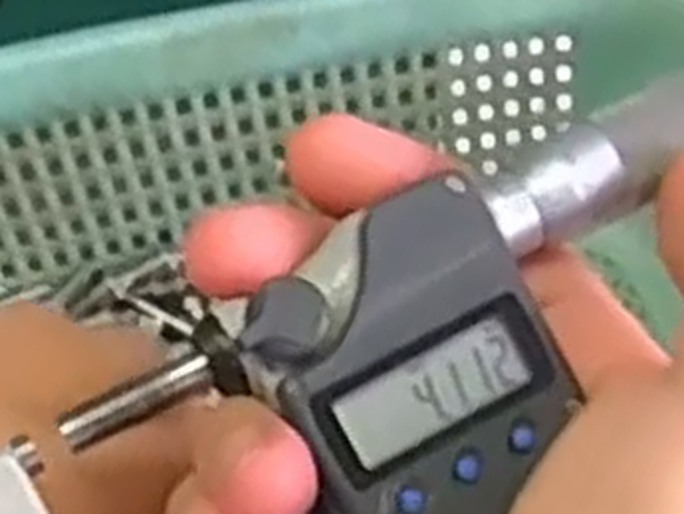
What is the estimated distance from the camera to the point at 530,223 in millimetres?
232

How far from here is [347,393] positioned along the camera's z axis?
0.214 meters

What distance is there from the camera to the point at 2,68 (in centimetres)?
32.1

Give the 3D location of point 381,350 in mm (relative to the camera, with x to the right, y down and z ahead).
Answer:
(6, 14, 214)

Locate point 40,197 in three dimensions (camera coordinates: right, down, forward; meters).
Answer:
(-0.068, -0.013, 0.341)

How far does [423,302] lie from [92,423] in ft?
0.168

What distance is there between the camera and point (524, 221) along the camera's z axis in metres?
0.232

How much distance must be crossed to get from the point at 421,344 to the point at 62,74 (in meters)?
0.137

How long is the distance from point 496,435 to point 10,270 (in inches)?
6.80

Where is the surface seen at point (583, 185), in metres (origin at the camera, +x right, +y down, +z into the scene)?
(0.039, -0.011, 0.232)

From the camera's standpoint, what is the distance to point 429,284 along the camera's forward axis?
0.712 feet

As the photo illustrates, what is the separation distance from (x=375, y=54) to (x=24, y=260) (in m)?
0.098

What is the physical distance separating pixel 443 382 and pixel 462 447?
0.41 inches

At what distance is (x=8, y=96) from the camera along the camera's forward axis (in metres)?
0.322

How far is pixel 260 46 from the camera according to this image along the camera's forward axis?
323 millimetres

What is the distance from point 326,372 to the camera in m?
0.212

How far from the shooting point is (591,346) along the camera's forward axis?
0.764 feet
